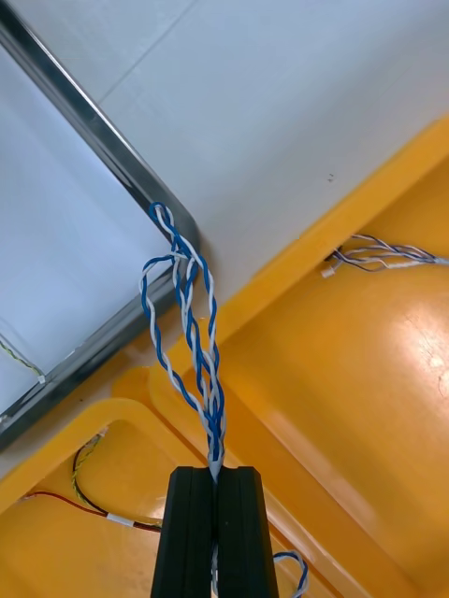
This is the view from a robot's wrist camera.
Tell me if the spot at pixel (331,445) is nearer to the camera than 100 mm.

Nope.

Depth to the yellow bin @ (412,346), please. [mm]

267 mm.

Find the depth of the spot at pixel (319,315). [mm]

266 mm.

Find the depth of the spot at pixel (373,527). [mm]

305 mm.

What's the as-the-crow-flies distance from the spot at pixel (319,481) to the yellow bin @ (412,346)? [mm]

132 mm.

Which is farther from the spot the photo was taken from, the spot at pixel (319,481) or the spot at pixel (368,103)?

The spot at pixel (319,481).

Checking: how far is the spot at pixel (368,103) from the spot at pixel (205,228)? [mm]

134 mm.

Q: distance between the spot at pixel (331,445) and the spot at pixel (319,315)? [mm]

107 mm.

